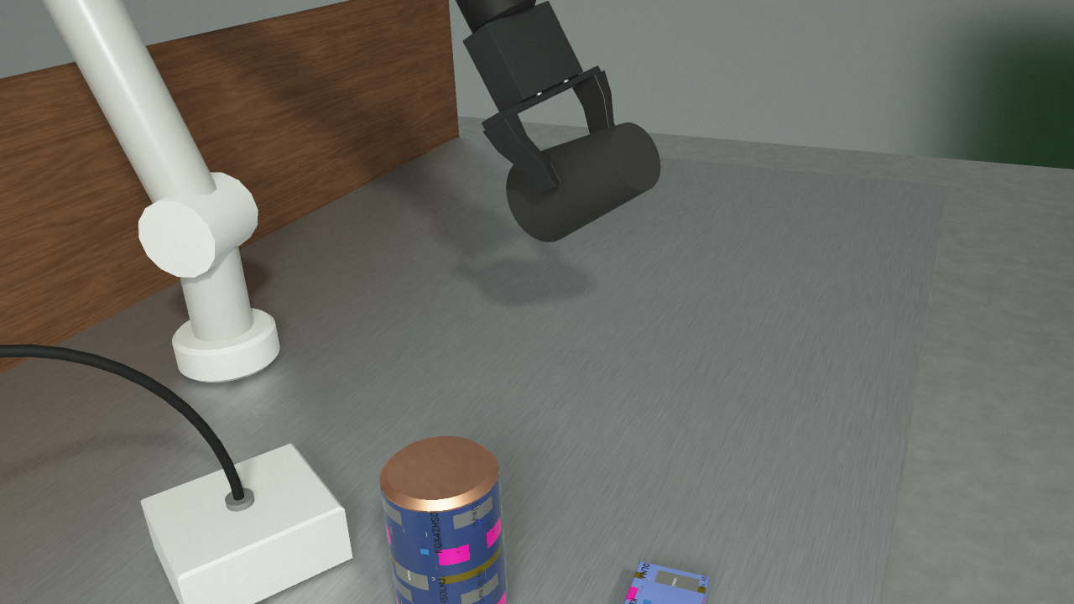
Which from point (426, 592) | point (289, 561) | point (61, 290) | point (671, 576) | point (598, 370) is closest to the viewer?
point (426, 592)

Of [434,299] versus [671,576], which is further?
[434,299]

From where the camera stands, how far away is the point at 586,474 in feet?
2.19

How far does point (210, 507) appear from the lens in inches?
22.75

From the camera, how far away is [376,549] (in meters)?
0.60

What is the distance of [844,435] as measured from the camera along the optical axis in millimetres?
701

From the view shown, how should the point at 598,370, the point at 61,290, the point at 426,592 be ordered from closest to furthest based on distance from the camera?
the point at 426,592
the point at 598,370
the point at 61,290

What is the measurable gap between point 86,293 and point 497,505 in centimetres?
63.4

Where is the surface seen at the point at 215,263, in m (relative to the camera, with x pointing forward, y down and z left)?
(0.771, -0.034, 0.285)

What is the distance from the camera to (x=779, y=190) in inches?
48.43

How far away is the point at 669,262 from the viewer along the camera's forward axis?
1020mm

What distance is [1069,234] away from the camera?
3.41m

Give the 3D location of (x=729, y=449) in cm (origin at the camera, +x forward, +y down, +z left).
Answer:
(69.0, 11.7, -15.2)

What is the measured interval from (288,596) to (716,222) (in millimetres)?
747

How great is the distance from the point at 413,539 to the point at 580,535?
17.4 cm

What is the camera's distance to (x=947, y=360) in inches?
101.96

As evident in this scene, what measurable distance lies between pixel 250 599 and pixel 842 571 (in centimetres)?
38.2

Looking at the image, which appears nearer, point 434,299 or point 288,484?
point 288,484

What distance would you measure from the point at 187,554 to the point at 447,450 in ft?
0.60

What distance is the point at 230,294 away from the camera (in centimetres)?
80.0

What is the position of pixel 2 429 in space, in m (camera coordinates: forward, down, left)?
(0.755, 0.110, 0.463)

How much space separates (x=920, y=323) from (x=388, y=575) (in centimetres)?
58.0
